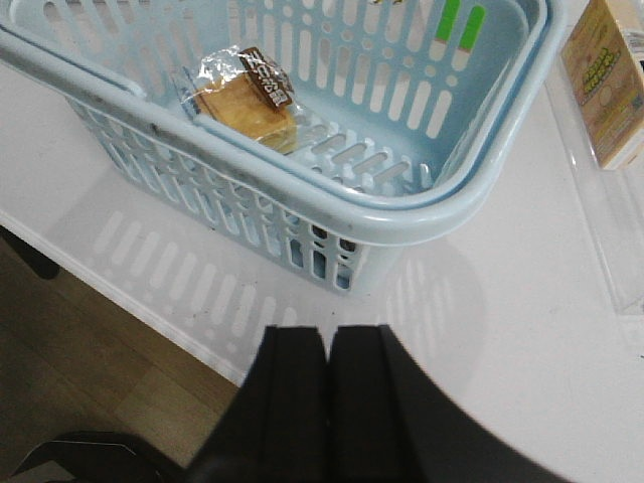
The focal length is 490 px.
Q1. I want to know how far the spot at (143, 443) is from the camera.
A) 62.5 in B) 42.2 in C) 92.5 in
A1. B)

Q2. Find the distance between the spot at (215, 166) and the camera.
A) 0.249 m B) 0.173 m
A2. A)

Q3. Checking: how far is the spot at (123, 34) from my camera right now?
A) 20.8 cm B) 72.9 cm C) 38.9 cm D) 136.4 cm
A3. C)

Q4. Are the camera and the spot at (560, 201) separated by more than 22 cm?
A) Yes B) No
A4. A)

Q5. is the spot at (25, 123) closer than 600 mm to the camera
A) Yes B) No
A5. A)

